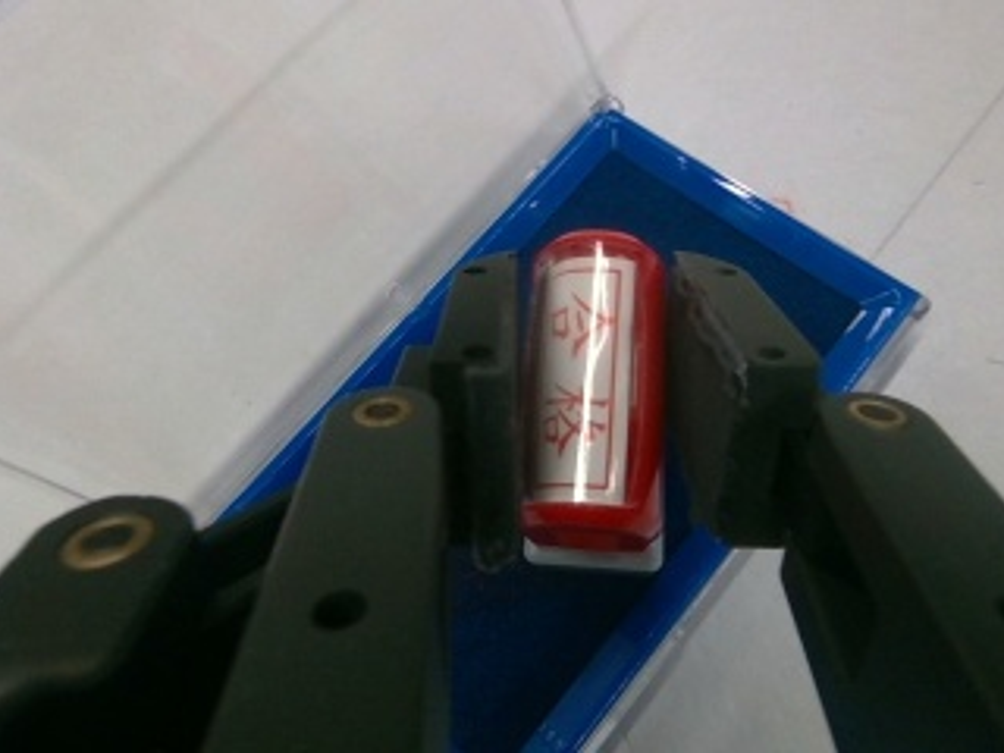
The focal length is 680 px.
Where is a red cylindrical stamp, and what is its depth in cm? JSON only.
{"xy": [591, 390], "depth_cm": 10.0}
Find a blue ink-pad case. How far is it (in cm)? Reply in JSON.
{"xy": [807, 290], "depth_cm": 14.2}
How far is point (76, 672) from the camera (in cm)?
4.7
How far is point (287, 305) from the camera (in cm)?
17.2
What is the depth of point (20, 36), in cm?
21.8
